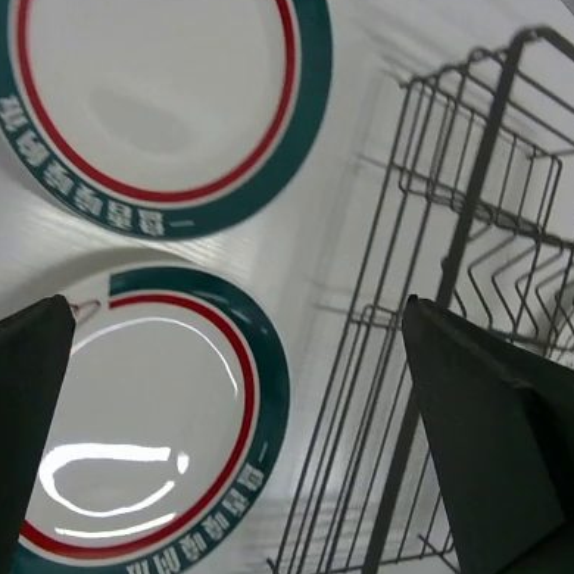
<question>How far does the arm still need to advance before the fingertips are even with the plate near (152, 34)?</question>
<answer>19.3 cm</answer>
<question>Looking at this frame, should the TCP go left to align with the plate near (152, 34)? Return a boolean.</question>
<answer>true</answer>
